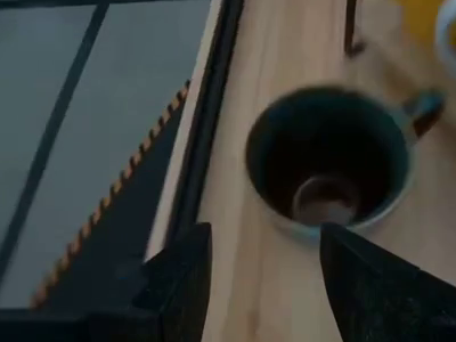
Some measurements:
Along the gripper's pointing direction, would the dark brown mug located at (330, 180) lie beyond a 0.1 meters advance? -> Yes.
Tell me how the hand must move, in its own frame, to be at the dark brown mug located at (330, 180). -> 6.2 centimeters to the right, 4.8 centimeters down, 18.2 centimeters forward.
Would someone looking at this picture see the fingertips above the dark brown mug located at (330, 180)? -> No.
